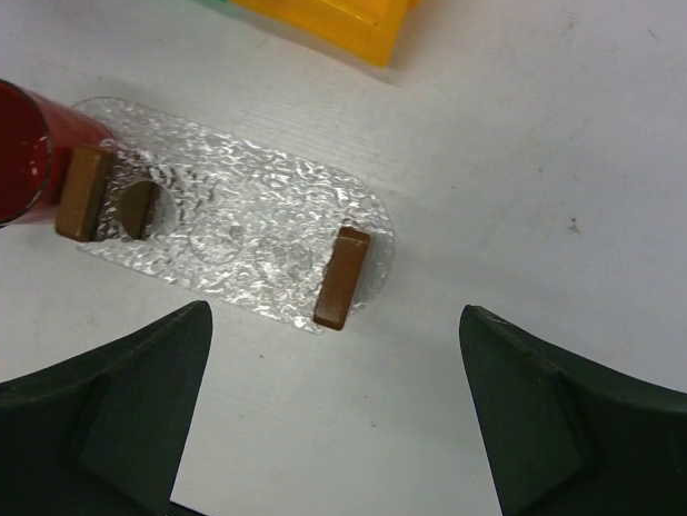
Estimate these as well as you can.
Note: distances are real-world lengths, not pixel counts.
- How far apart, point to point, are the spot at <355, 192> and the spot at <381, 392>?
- 15.3 centimeters
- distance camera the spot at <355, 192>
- 32.6 centimeters
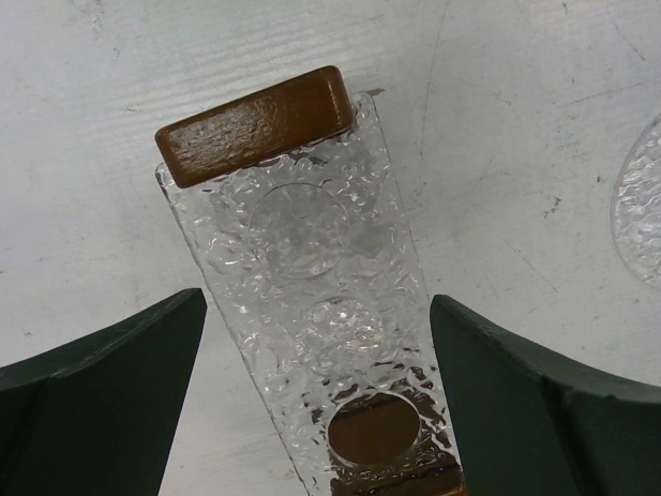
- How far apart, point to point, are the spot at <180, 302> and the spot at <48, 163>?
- 12.6 centimeters
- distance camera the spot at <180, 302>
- 12.8 centimeters
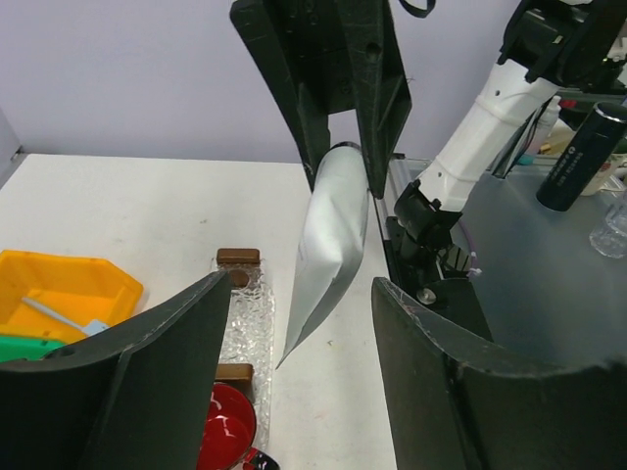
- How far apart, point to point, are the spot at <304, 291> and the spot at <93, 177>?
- 74.6 centimeters
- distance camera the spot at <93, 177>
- 74.2 centimeters
